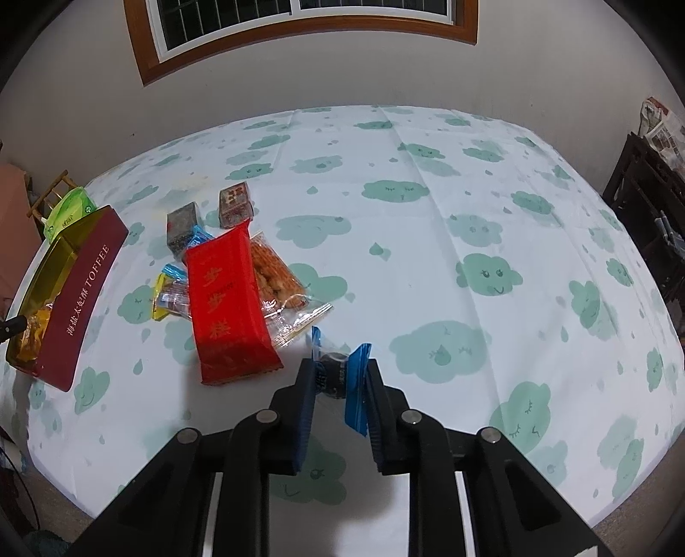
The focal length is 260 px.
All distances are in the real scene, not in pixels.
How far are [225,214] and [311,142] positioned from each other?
20.3 centimetres

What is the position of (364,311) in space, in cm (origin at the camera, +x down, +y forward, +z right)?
(1.0, 18.1, 1.8)

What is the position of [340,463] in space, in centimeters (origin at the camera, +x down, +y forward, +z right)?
(9.4, 12.7, 0.2)

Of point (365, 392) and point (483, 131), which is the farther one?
point (483, 131)

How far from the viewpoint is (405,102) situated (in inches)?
36.11

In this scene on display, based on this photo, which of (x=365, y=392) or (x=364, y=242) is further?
(x=364, y=242)

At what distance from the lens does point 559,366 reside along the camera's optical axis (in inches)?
5.51

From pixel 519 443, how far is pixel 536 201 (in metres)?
0.29

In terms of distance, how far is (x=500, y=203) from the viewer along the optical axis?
0.800 feet

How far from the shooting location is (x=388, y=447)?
0.07m

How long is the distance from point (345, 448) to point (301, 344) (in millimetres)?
73

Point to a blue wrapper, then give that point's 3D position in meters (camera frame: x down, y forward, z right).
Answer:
[336,375], at (0.036, 0.116, 0.000)

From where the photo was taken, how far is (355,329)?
0.571 feet

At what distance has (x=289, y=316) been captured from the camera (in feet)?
0.56

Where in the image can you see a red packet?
(231, 309)

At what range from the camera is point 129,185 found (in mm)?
362

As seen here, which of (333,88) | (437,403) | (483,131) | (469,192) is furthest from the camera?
(333,88)

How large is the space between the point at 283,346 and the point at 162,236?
21.1 cm

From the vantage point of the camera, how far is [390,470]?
64mm
